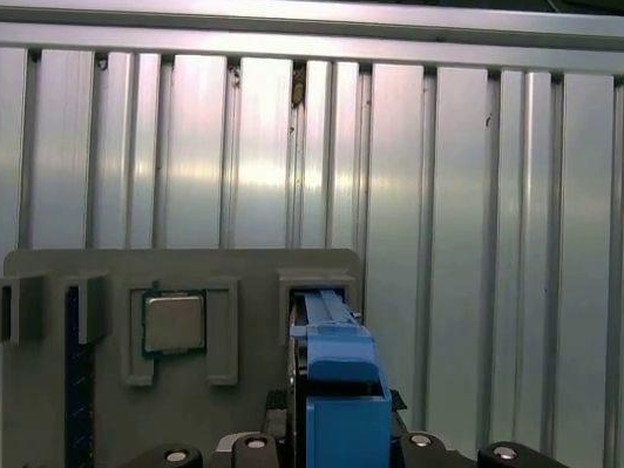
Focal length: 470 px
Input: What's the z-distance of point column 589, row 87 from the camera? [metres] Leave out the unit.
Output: 0.291
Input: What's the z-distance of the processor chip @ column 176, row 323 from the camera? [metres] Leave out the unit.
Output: 0.259
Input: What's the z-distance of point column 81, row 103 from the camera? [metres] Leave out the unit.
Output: 0.275
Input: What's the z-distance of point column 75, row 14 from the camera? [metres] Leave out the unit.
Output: 0.275
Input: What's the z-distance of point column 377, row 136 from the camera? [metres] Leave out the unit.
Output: 0.284
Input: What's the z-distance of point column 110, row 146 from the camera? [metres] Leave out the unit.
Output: 0.276
